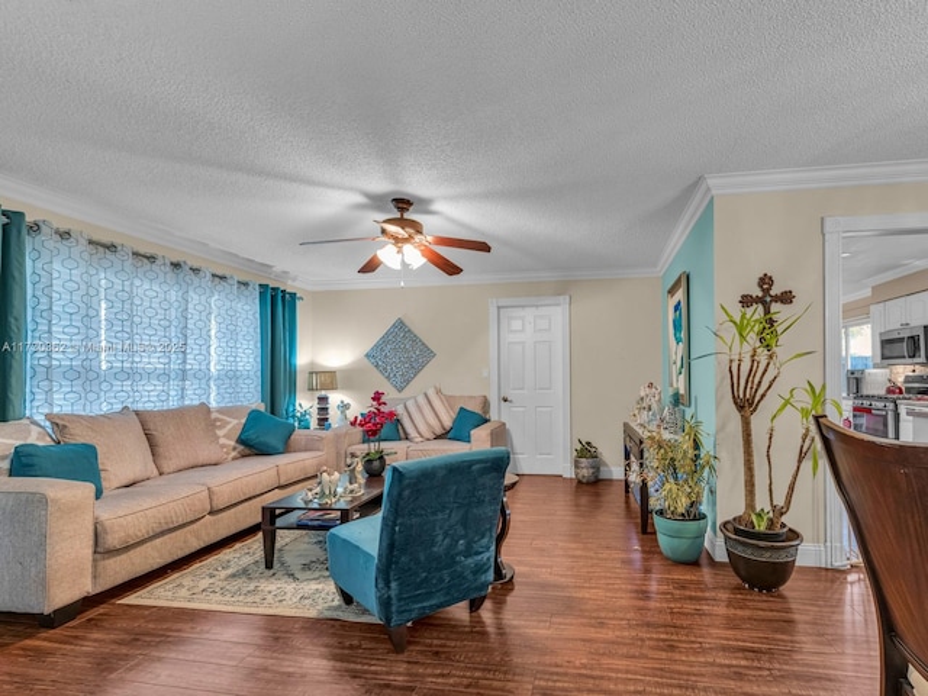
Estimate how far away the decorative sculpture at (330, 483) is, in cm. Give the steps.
Opposite edges: (330, 469), (326, 504)
True size ≈ 22.7 cm
Size in pixels = √((330 - 326)² + (504 - 469)²) = 35 px
Focal length ≈ 520 px
Depth = focal length · true size / size in pixels = 520 · 22.7 / 35 = 337.3 cm
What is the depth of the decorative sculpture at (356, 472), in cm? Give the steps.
Opposite edges: (354, 457), (357, 490)
True size ≈ 23.9 cm
Size in pixels = √((357 - 354)² + (490 - 457)²) = 33 px
Depth = focal length · true size / size in pixels = 520 · 23.9 / 33 = 376.6 cm
